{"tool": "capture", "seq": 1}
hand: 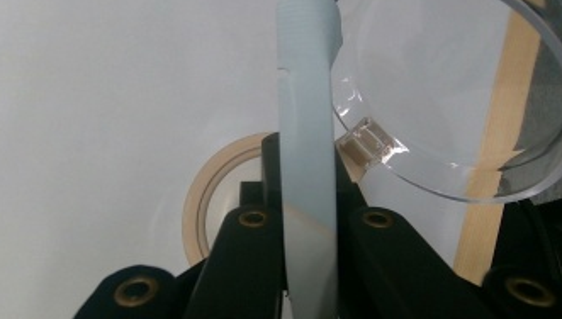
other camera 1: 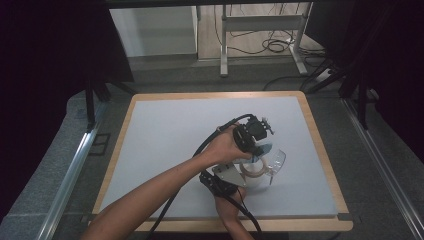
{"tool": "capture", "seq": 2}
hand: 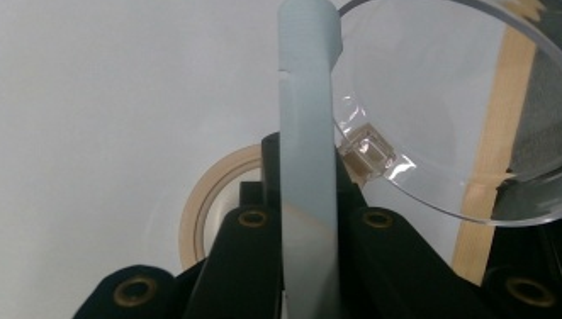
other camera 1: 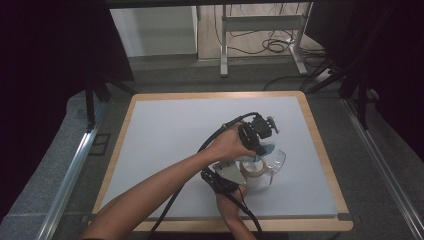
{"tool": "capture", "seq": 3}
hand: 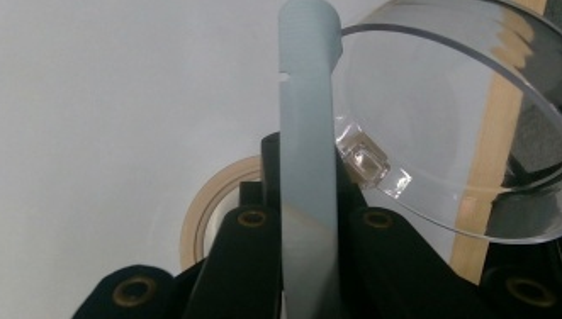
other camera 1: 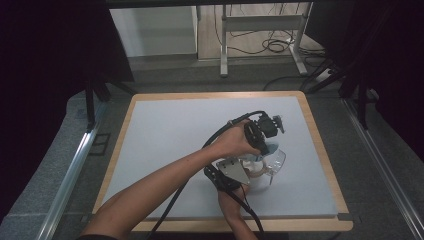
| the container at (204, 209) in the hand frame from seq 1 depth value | 6.0 inches. |
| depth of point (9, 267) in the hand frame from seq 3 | 9.1 inches. |
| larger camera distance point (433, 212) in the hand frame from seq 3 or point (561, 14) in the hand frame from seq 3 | Point (561, 14) in the hand frame from seq 3. |
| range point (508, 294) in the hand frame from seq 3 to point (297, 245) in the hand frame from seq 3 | 1.5 inches. |
